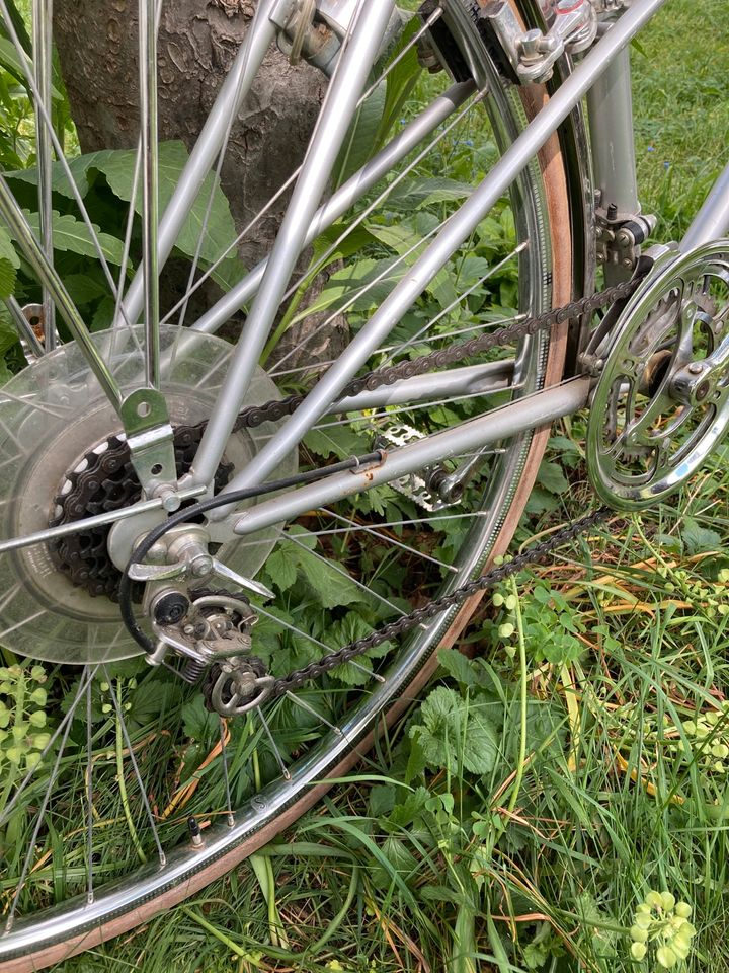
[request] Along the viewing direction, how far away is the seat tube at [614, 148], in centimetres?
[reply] 113.2
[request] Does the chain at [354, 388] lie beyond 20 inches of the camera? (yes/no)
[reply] yes
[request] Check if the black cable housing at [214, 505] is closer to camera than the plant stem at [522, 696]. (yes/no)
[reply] yes
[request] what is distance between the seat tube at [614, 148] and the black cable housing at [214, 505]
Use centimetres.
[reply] 45.9
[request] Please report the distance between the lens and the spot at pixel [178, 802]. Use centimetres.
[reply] 123.4
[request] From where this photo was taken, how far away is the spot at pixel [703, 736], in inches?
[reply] 47.8
